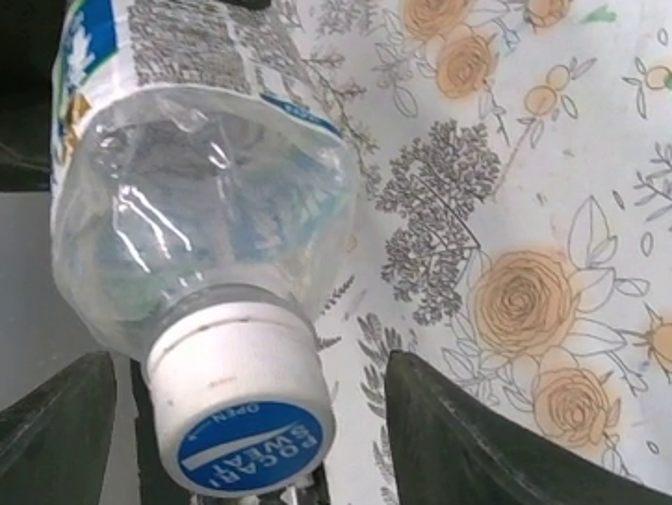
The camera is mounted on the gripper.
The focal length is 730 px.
Query: depth of the surface at (379,21)
Use centimeters. Answer in JSON.
Result: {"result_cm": 35.5}
Query: the depth at the surface at (145,481) in centimeters? Answer in JSON.
Result: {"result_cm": 40.1}
Query: Please give distance of the surface at (379,21) from the surface at (223,45). Use centimeters. Answer in JSON.
Result: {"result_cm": 20.5}
Query: Please determine how far apart the surface at (145,481) and the surface at (13,32) are. Use centimeters. Answer in JSON.
Result: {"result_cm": 26.5}
